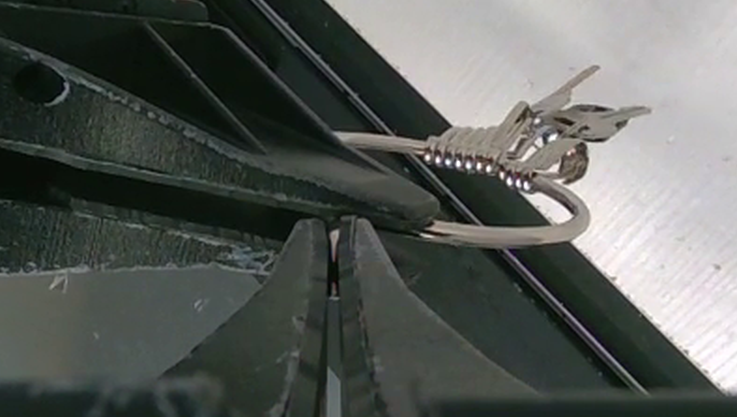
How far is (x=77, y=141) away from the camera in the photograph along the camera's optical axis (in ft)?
0.501

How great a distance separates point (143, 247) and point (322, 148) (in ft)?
0.156

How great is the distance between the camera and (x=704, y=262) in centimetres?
37.1

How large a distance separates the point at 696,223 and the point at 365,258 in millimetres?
290

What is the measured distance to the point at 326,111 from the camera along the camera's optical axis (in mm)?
460

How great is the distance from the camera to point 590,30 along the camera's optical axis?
373mm

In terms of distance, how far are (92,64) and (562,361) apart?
30.7cm

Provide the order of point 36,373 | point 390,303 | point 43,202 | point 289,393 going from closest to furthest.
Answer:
point 289,393 → point 390,303 → point 43,202 → point 36,373

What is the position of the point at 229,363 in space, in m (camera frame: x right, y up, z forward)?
(-0.014, -0.015, 0.082)

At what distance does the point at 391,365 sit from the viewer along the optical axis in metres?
0.082

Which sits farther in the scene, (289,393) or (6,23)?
(6,23)

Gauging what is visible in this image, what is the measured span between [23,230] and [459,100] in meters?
0.286

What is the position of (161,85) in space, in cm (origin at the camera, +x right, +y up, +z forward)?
(-4.7, 2.8, 18.1)

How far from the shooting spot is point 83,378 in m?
0.613

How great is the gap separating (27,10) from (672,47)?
284 millimetres

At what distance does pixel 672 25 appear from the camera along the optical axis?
0.355 m

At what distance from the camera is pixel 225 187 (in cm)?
16.1

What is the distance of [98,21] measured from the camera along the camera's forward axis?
0.585 ft

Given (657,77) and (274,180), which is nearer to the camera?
(274,180)

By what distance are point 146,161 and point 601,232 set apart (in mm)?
282

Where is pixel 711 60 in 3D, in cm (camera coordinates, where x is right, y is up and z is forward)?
(14.9, 6.5, 35.1)

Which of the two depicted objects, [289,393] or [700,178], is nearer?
[289,393]

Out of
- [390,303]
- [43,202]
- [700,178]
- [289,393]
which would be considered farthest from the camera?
[700,178]
